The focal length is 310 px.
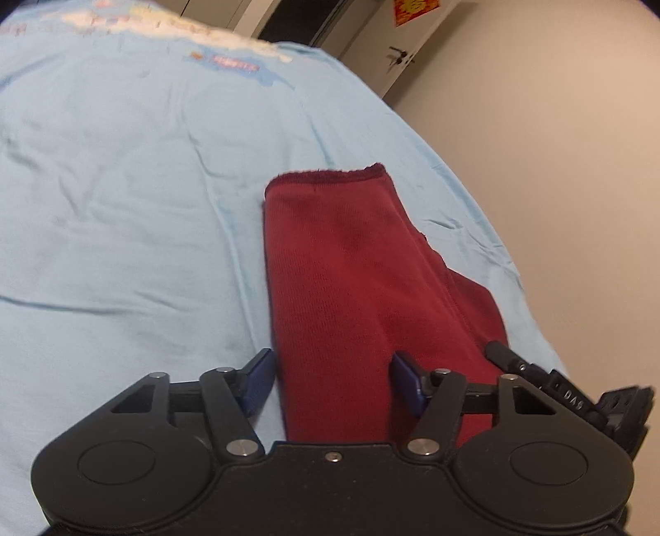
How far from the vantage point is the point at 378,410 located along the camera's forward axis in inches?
5.06

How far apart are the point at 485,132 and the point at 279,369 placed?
193.5 centimetres

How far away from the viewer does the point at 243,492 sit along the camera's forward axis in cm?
4.9

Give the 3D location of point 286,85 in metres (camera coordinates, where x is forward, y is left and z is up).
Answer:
(0.549, 0.106, 0.422)

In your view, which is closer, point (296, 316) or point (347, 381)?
point (347, 381)

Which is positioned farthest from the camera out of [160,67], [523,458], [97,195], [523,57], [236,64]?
[523,57]

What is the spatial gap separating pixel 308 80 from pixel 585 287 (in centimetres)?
136.5

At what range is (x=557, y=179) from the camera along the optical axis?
3.848 feet

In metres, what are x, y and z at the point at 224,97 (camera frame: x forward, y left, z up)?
(0.351, 0.157, 0.260)

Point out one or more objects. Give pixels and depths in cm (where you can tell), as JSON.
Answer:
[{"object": "dark red knitted garment", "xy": [351, 280]}, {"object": "light blue bedsheet", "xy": [124, 206], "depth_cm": 16.1}]

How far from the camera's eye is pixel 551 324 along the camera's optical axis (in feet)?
3.840

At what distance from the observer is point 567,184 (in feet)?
3.699

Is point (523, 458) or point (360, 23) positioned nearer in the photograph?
point (523, 458)

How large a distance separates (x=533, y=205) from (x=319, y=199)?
1512 mm

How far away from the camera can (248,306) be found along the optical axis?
169 millimetres

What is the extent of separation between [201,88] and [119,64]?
0.498ft

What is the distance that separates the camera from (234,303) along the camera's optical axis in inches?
6.52

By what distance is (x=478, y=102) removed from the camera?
1573 millimetres
